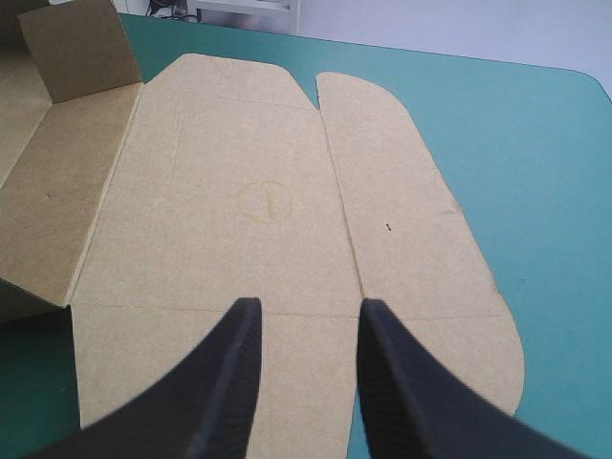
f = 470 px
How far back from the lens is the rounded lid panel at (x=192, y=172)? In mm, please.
413 mm
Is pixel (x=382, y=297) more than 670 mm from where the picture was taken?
Nope
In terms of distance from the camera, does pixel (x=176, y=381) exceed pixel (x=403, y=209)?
Nope
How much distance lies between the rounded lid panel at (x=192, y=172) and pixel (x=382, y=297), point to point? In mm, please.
198 mm
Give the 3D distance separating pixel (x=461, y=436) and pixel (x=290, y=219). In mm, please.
316 mm
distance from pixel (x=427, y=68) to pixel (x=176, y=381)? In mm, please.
600 mm
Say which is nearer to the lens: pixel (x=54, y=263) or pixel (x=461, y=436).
Pixel (x=461, y=436)
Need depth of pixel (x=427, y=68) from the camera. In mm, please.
613 mm
